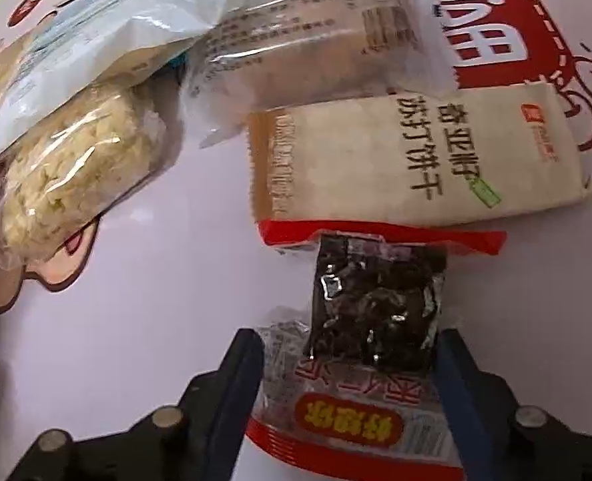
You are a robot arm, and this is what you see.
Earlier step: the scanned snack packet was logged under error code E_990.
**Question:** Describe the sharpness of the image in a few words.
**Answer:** Slightly soft and grainy

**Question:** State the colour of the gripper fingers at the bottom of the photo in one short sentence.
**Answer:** The gripper fingers are black.

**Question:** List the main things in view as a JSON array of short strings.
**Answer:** ["beige cracker pack", "clear and red snack packet with dark contents", "yellowish crumbly snack in clear wrapper", "clear plastic packet with printed text", "pale plastic packet", "black gripper fingers", "light table surface with red print"]

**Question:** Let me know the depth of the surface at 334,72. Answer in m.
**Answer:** About 0.144 m from the camera.

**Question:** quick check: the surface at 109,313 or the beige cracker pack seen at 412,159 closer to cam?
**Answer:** The beige cracker pack seen at 412,159, it seems.

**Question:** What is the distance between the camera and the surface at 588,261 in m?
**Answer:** It's about 0.119 m away.

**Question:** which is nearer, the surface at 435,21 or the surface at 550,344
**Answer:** That's the surface at 550,344.

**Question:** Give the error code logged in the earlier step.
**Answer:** E_990

